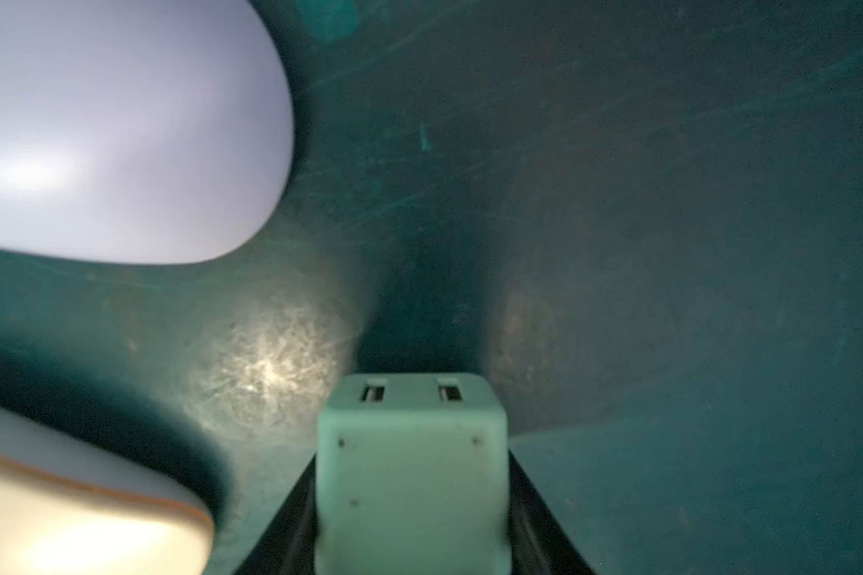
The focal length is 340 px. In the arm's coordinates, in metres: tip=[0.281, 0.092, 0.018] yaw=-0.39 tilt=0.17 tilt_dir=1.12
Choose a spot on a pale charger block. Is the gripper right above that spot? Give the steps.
Pale charger block: pixel (411, 497)
Where the gripper would land: (406, 476)
Gap right in the picture ≈ 0.001 m
Gap up in the picture ≈ 0.014 m (measured parallel to the ground, though from here the point appears below the landing spot)
Picture right, in the arm's axes = (cos(yaw), sin(yaw)) = (cos(-0.39), sin(-0.39)) = (0.925, -0.380)
Picture up, in the arm's axes = (-sin(yaw), cos(yaw)) = (0.380, 0.925)
Move = gap right × picture right + gap up × picture up = 0.001 × (0.925, -0.380) + 0.014 × (0.380, 0.925) = (0.006, 0.013) m
Goal = tip + move = (0.281, 0.092) + (0.006, 0.013) = (0.287, 0.105) m
Distance to move = √(0.006² + 0.013²) = 0.014 m
Lined up (within 0.02 m)? 0.014 < 0.02, so yes
